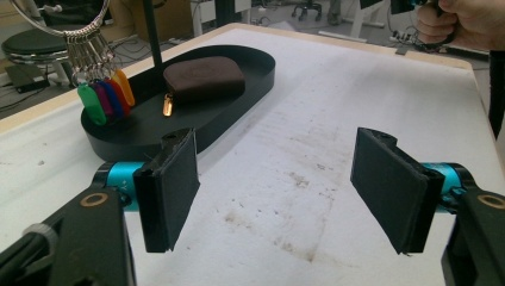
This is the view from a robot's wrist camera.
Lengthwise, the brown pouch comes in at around 105 millimetres.
